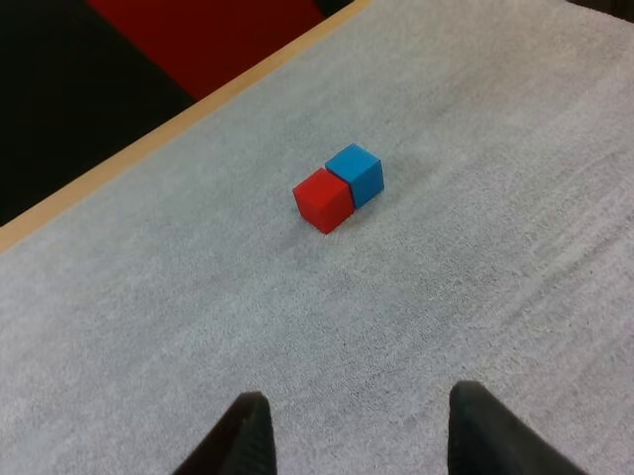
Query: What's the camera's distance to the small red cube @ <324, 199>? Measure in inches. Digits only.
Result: 21.4
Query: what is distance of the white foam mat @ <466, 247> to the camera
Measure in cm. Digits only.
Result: 53.0
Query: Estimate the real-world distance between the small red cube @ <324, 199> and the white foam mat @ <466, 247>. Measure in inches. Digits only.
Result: 5.2
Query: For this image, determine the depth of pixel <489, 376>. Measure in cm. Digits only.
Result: 45.1
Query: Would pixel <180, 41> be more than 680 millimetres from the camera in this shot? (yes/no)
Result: yes
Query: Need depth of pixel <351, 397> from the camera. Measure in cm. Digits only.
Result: 46.0
